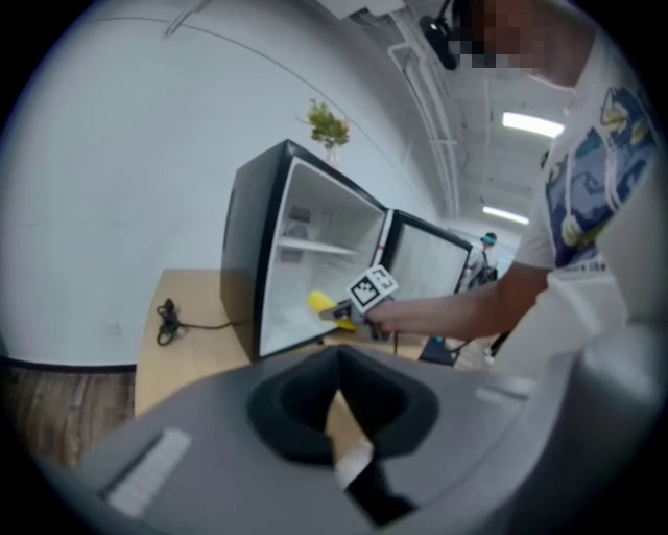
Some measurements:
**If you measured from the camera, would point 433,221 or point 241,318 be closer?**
point 241,318

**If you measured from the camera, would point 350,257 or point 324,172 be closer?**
point 324,172

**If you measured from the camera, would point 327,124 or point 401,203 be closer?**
point 327,124

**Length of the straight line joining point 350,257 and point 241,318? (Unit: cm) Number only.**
41.6

